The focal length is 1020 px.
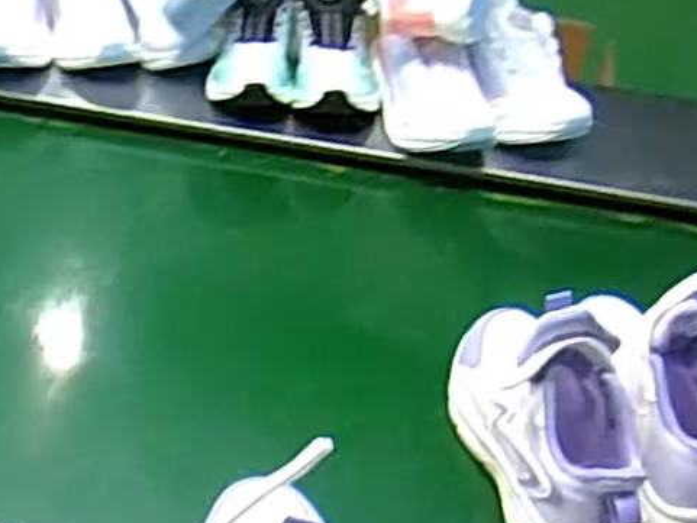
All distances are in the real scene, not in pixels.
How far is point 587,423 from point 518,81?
0.473 m

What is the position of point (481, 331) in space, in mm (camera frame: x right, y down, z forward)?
(107, 57, 837)

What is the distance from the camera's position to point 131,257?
3.437 ft

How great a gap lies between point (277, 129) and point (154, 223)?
181 millimetres

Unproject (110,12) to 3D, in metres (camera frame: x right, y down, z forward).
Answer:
(-0.278, -0.291, 1.181)

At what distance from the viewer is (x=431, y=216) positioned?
1075 millimetres

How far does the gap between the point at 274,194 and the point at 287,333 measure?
6.37 inches

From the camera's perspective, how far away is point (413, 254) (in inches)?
41.74

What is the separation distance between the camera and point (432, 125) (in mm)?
1098

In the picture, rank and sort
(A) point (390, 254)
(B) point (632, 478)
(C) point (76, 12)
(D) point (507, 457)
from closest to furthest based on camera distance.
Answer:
(B) point (632, 478) < (D) point (507, 457) < (A) point (390, 254) < (C) point (76, 12)

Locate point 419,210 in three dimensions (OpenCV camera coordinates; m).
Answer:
(0.073, -0.052, 1.075)

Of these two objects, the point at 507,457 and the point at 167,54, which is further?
the point at 167,54

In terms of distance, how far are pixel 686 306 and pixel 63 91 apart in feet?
2.445

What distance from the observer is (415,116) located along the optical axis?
3.625 feet

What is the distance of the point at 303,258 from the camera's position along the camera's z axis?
1076 millimetres

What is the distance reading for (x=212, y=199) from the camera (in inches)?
43.08

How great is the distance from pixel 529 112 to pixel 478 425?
41.8 cm

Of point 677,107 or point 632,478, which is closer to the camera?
point 632,478

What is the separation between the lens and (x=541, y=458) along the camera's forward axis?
691 millimetres

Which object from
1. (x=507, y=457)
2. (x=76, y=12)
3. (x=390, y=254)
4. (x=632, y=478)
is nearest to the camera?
(x=632, y=478)

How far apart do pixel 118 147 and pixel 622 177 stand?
565 millimetres

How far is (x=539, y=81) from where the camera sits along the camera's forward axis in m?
1.124
